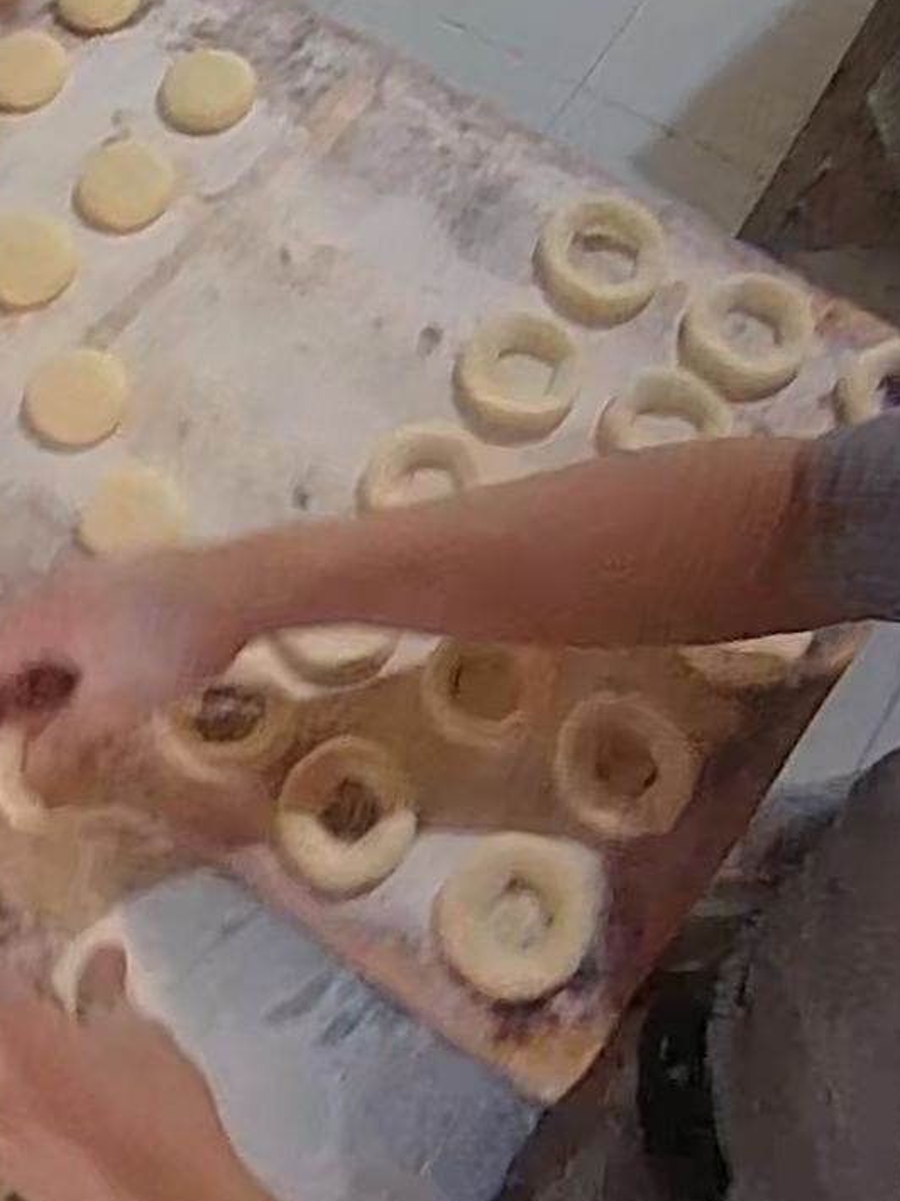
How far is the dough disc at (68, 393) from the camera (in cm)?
62.2
